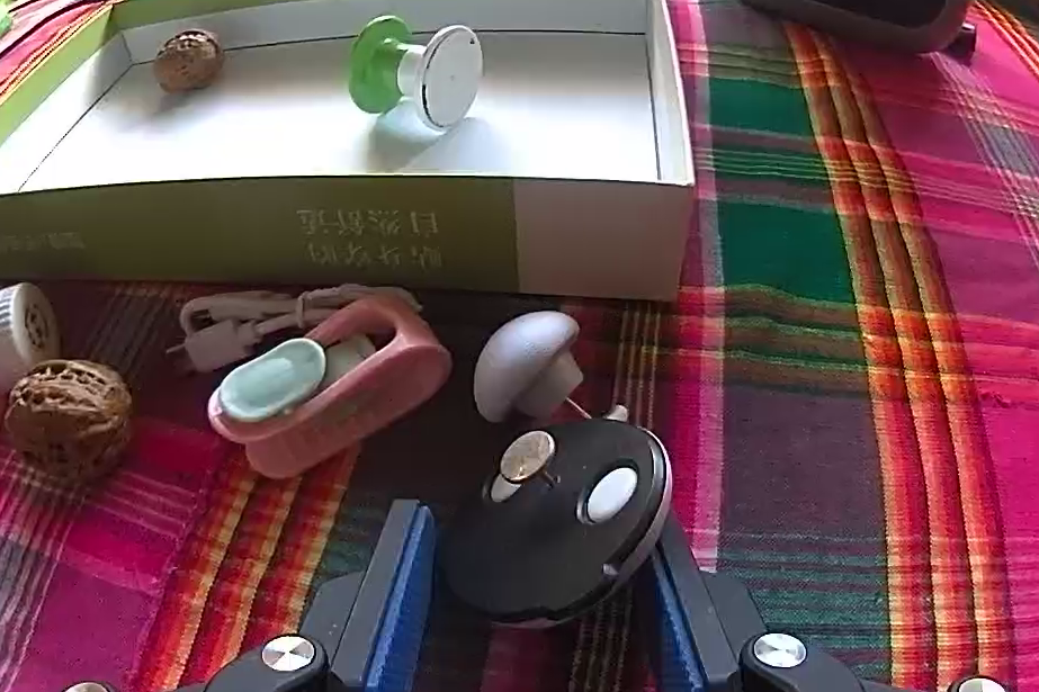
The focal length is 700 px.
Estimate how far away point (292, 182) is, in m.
0.143
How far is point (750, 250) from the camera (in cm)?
17.5
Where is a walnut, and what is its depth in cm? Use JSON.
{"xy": [69, 406], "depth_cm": 12.3}
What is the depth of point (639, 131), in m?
0.207
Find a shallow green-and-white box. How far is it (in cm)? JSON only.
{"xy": [563, 182], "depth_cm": 13.5}
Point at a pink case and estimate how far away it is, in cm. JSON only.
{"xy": [406, 370], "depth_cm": 13.7}
